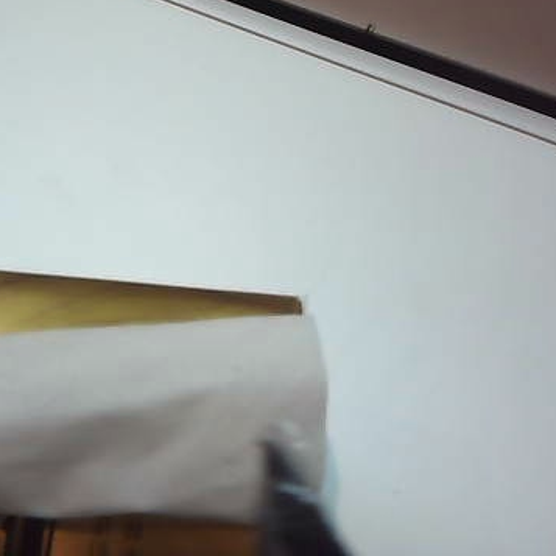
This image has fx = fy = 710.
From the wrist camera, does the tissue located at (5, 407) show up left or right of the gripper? Left
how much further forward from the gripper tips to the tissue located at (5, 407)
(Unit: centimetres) 1.0 centimetres
